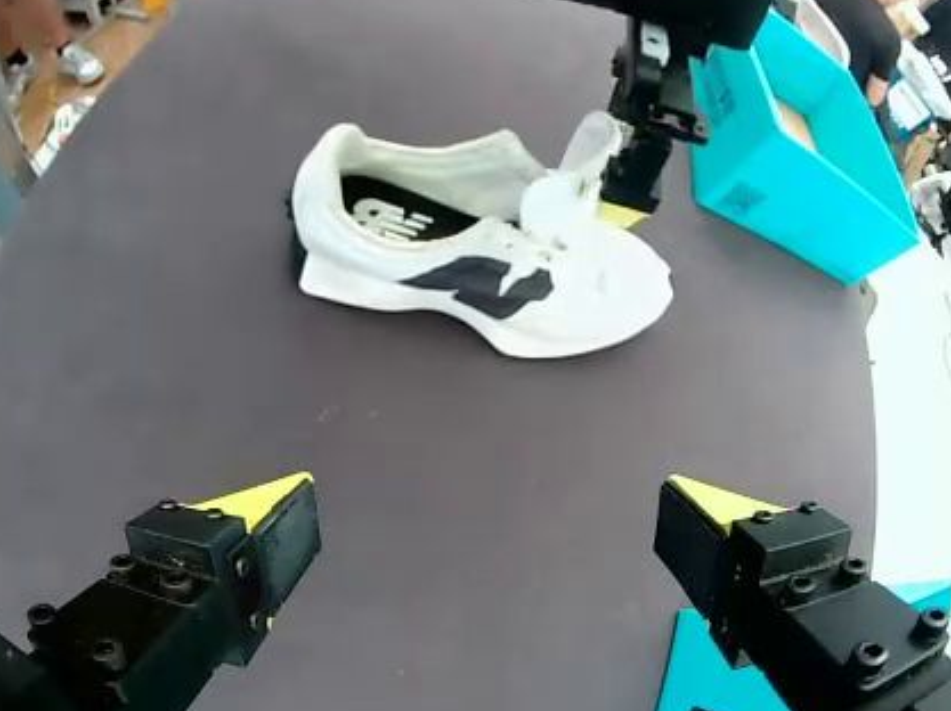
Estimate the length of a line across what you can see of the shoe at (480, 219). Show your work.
True size ~ 13.9 cm
Opposite edges: (477, 140), (486, 341)
Size in pixels = sqrt((486 - 477)**2 + (341 - 140)**2) = 201 px
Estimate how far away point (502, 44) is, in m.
0.504
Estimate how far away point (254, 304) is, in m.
0.316
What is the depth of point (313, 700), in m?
0.223
